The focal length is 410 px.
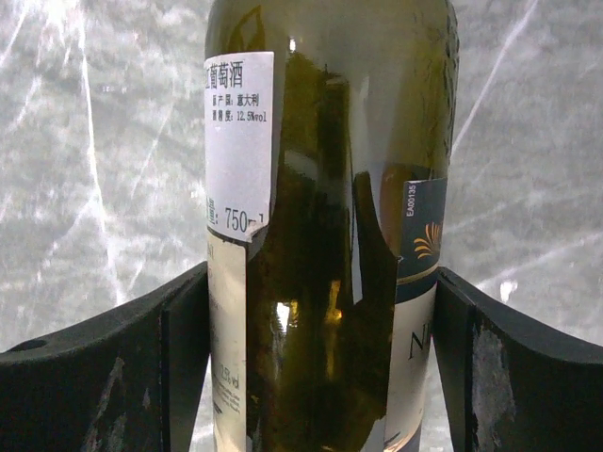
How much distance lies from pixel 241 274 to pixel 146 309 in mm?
24

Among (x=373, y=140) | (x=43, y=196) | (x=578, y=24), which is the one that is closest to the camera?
(x=373, y=140)

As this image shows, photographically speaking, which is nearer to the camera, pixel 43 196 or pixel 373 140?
pixel 373 140

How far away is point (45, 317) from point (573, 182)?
0.778 feet

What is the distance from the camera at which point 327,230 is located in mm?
100

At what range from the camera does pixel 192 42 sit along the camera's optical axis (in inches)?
6.35

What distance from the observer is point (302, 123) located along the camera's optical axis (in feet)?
0.317

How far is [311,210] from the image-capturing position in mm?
99

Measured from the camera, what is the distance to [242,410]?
113 mm

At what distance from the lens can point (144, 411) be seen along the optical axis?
3.65 inches

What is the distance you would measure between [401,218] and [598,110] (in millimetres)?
117

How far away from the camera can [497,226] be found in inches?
6.61

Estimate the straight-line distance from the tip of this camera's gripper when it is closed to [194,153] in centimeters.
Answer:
7.4

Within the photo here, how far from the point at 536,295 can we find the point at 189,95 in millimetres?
171

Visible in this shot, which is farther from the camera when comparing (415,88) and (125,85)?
(125,85)

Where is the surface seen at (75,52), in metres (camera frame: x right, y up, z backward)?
(-0.086, 0.067, -0.165)

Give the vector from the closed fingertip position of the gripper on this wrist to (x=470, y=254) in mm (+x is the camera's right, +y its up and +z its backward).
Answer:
(64, 5, -22)

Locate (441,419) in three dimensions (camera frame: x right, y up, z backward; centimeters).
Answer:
(6.7, -9.3, -19.0)

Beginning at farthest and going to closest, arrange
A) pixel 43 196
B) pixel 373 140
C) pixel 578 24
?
pixel 43 196, pixel 578 24, pixel 373 140

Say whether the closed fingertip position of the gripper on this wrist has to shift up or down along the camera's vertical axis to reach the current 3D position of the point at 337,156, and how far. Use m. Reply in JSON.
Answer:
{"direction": "up", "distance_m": 0.034}

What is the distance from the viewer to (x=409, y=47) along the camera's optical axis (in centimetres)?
9.7

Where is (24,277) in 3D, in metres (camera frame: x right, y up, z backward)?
(-0.119, -0.022, -0.188)

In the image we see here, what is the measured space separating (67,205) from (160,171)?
42mm

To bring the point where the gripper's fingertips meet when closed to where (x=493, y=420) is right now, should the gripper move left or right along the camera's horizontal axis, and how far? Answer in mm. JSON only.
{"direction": "right", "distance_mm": 30}

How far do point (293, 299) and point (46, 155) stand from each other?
0.133m

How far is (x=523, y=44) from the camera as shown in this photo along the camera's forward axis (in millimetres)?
151
